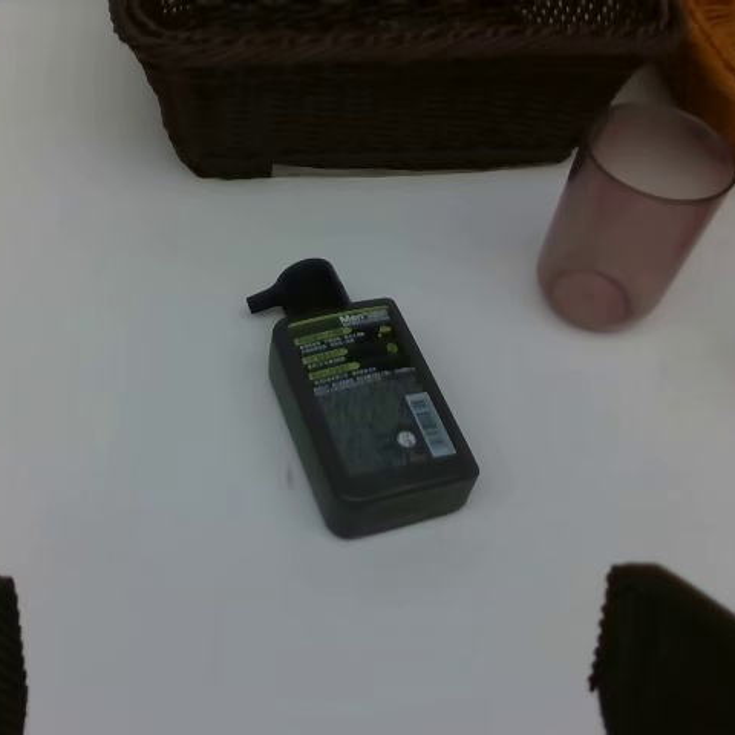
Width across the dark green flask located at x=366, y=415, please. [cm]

6.7 centimeters

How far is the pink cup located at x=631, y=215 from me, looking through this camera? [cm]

41.2 centimeters

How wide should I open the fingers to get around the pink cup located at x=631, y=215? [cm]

6.5 centimeters

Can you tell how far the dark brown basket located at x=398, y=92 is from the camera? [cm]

48.4 centimeters

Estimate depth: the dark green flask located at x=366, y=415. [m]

0.395 meters

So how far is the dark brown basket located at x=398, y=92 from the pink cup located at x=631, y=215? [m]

0.140 meters

